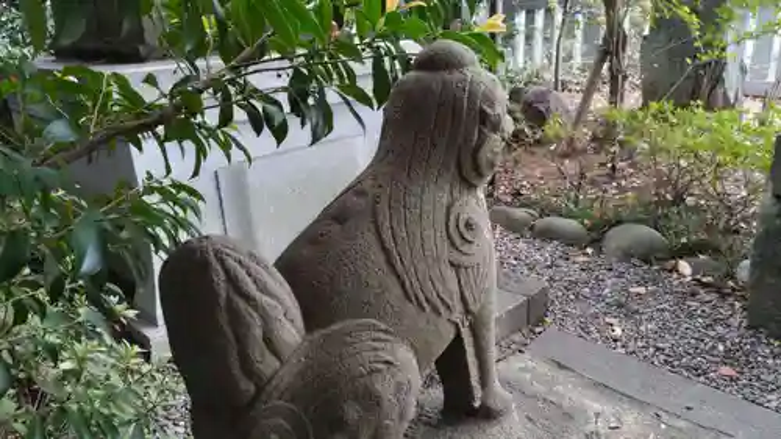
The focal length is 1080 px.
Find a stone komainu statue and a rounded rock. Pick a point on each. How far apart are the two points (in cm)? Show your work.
Stone komainu statue: pixel (360, 285), depth: about 190.5 cm
Rounded rock: pixel (634, 244), depth: about 401.0 cm
Offset in the image plane: about 96.2 cm
Depth offset = 401.0 - 190.5 = 210.5 cm
Total distance = sqrt(offset in the image plane^2 + depth offset^2) = sqrt(96.2^2 + 210.5^2) = 231.4 cm
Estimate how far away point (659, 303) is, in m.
3.586
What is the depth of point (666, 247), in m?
4.006
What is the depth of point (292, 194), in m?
3.426
